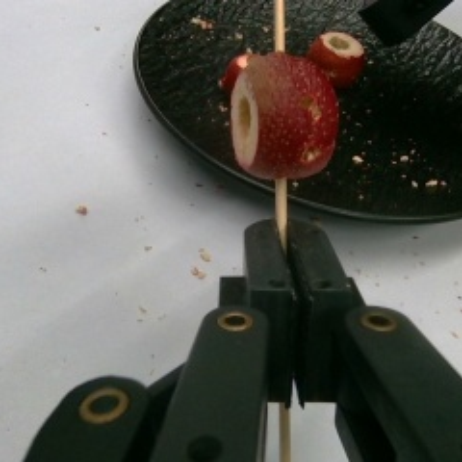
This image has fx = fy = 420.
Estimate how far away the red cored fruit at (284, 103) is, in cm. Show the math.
Real size ≈ 2.5 cm
Edge pixels: (284, 54), (284, 176)
Size in the image = 176 − 54 = 122 px
Depth = focal length × real size / size in the image = 420 × 2.5 / 122 = 8.6 cm
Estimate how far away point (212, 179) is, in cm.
18.9
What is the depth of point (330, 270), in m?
0.08
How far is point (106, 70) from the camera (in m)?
0.23
